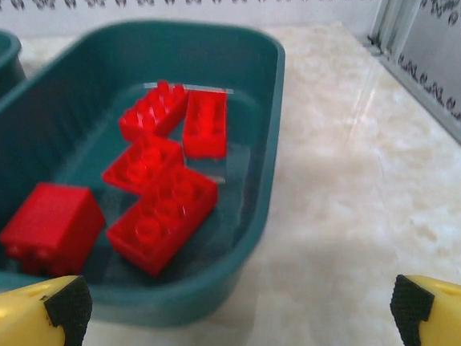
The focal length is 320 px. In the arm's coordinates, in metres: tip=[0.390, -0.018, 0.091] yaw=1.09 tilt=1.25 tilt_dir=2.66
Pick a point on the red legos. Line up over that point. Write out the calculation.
Red legos: pixel (157, 193)
Going straight down, the gripper lands: below the picture
Gap right in the picture ~ -0.052 m
Gap up in the picture ~ 0.088 m
Picture right, in the arm's axes = (cos(yaw), sin(yaw)) = (cos(1.09), sin(1.09)) = (0.462, 0.887)
Picture up, in the arm's axes = (-sin(yaw), cos(yaw)) = (-0.887, 0.462)
Move = gap right * picture right + gap up * picture up = -0.052 * (0.462, 0.887) + 0.088 * (-0.887, 0.462) = (-0.102, -0.005) m
Target = tip + move = (0.390, -0.018) + (-0.102, -0.005) = (0.288, -0.023) m
Length of the move = sqrt((-0.102)**2 + (-0.005)**2) = 0.102 m
Lined up before moving (within 0.02 m)? 0.102 >= 0.02, so no
